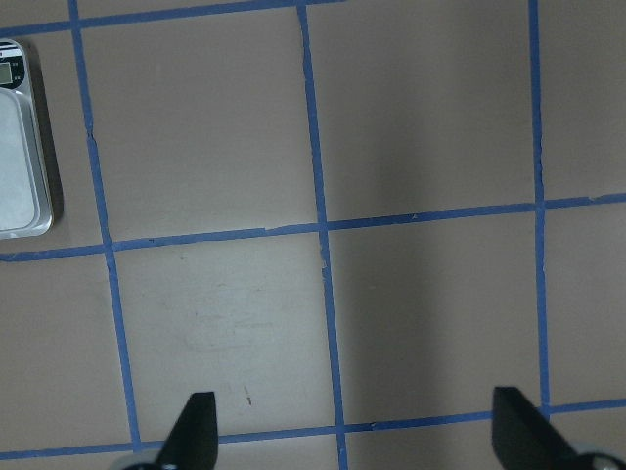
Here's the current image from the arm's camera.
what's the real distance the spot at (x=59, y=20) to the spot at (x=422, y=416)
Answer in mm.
595 mm
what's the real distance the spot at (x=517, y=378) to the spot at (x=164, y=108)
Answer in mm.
501 mm
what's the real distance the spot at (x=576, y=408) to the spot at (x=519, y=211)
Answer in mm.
245 mm
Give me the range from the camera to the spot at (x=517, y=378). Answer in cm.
52.6 cm
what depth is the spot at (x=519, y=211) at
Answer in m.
0.503 m
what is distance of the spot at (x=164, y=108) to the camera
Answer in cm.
49.0 cm
